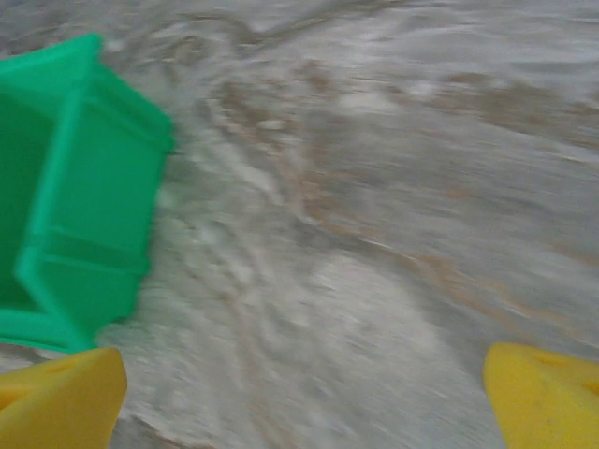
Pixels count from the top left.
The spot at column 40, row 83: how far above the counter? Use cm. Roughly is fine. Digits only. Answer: 7
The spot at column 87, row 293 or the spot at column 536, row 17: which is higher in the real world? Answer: spot at column 87, row 293
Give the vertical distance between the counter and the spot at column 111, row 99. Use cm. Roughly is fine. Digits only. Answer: 6
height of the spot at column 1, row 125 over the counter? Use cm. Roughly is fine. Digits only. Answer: 5
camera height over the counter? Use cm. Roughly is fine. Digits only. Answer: 19
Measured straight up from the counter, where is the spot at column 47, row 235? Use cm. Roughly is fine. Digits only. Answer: 7
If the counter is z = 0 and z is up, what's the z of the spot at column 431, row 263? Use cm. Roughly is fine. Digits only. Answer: 0
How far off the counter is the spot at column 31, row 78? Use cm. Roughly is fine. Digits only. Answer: 7
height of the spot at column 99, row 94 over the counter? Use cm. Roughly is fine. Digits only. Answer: 7
